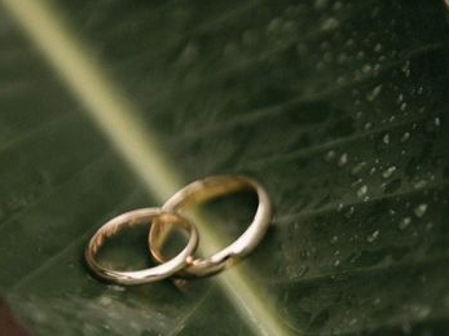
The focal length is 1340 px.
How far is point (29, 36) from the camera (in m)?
0.236
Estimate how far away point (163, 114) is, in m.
0.231
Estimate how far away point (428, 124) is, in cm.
20.6
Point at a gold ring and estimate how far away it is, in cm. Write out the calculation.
Location: (203, 195)
Edge pixels: (152, 255), (268, 194)
Size in pixels = √((268 - 152)² + (255 - 194)²) = 131 px
Physical size ≈ 2.2 cm
Distance from the camera = focal length × physical size / size in pixels = 1340 × 2.2 / 131 = 22.5 cm
